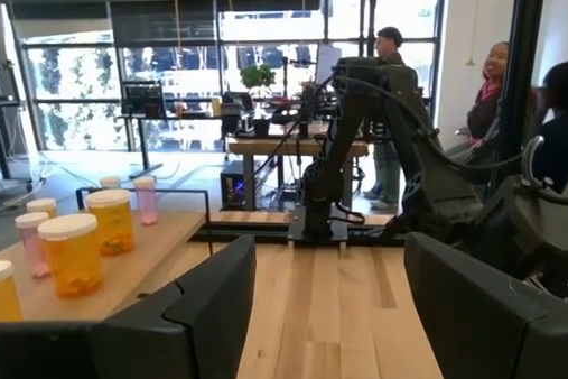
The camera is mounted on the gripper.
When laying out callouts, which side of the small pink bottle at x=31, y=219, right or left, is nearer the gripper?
right

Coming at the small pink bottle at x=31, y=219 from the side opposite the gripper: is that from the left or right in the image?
left

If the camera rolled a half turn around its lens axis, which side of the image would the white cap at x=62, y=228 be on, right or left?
right

